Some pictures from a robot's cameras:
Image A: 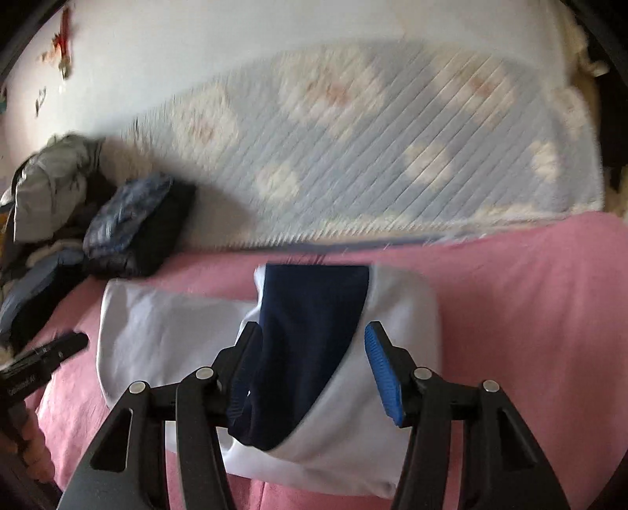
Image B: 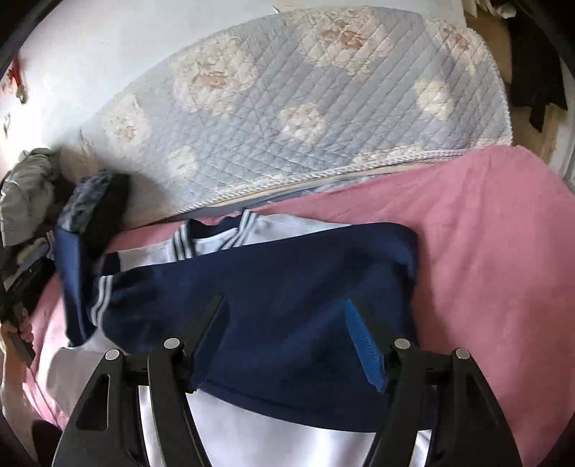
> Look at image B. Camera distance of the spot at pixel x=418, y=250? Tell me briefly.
24.1 cm.
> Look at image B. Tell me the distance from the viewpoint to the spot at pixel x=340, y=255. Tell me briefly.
Looks like 25.5 cm.
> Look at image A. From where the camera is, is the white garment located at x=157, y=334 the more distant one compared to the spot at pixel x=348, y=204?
Nope.
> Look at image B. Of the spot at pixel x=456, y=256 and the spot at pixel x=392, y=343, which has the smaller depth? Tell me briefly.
The spot at pixel x=392, y=343.
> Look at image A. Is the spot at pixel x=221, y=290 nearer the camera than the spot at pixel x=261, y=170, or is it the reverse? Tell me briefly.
The spot at pixel x=221, y=290 is closest.
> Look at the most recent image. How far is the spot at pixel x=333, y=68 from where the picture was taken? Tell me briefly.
I'd estimate 32.6 cm.
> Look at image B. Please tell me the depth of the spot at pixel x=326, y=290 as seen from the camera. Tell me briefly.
The depth is 22.8 cm.
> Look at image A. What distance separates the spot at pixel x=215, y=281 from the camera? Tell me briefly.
Looks like 37.8 cm.
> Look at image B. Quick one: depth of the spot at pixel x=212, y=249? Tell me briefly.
Looks like 35.9 cm.
